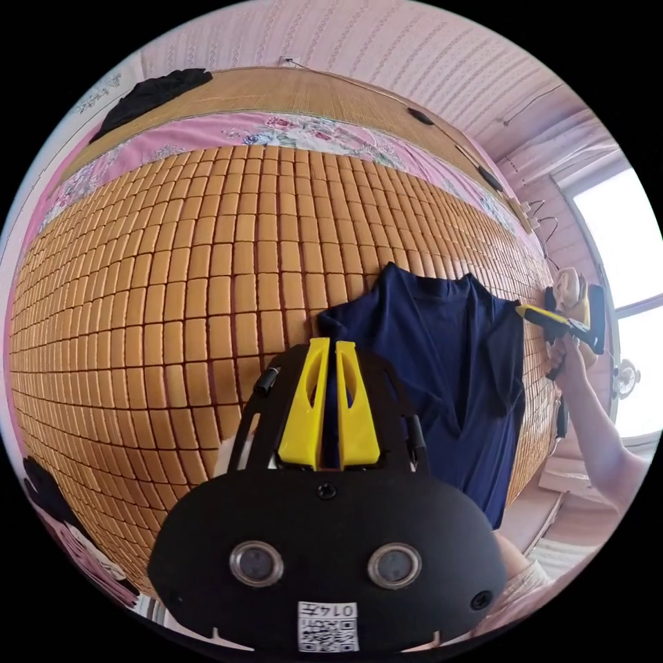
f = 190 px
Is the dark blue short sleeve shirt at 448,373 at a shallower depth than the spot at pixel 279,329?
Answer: No.
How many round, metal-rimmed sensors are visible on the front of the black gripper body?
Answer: Two sensors
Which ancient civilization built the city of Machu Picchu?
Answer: The Inca civilization
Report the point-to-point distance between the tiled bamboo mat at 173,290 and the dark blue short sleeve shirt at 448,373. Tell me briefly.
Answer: approx 31.0 cm
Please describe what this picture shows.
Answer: A fisheye view shows a black gripper with yellow fingers above a tiled tan mat on which a dark blue garment is laid out, while a person at the right holds another device with yellow parts.
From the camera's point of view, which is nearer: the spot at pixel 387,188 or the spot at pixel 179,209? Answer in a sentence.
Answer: Pretty sure it's the spot at pixel 179,209.
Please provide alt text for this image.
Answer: Wide-angle view of a hand-held gripper over a bed with a tiled mat and a navy garment.
